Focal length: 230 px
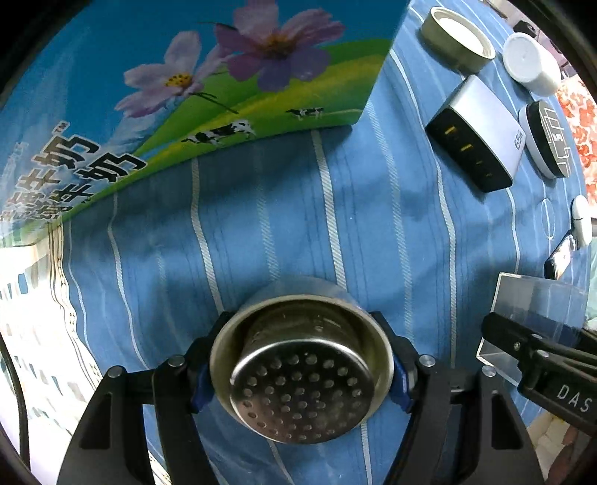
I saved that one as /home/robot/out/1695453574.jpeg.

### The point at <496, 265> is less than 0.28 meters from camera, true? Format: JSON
{"result": true}

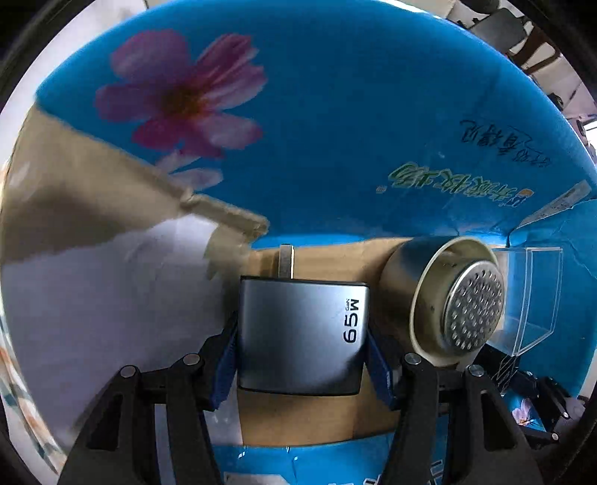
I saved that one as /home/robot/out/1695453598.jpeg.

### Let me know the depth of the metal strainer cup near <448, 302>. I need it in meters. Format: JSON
{"result_m": 0.077}

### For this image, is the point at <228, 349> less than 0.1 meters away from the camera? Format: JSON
{"result": true}

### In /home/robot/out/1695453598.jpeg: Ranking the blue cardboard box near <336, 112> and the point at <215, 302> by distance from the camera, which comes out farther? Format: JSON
{"result": "point at <215, 302>"}

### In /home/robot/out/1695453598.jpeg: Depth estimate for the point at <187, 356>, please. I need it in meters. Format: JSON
{"result_m": 0.074}

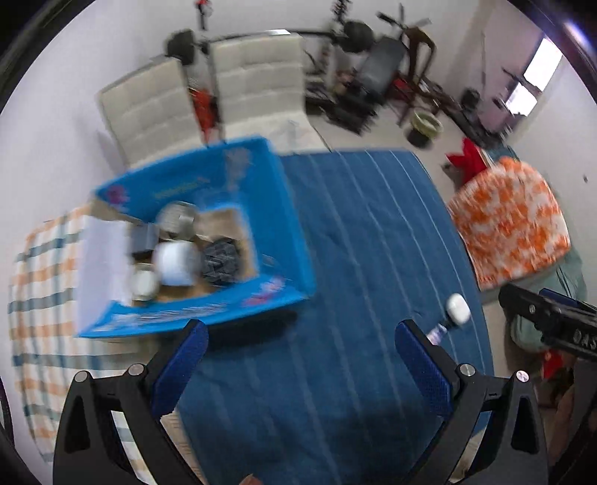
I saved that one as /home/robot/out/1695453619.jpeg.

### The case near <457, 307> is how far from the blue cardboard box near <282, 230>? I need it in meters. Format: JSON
{"result_m": 0.318}

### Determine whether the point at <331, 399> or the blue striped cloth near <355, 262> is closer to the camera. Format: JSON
{"result": "point at <331, 399>"}

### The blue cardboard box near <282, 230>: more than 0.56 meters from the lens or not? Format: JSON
{"result": false}

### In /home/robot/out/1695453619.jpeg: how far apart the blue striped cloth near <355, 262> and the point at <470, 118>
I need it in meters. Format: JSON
{"result_m": 2.896}

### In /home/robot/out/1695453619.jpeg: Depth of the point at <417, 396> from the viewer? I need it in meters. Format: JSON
{"result_m": 0.277}

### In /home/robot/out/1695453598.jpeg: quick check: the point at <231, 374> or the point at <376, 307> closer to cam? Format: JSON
{"result": "point at <231, 374>"}

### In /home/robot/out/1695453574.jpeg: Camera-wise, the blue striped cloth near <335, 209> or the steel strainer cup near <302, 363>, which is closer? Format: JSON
{"result": "steel strainer cup"}

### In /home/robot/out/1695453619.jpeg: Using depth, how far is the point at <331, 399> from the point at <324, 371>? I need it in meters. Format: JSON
{"result_m": 0.044}

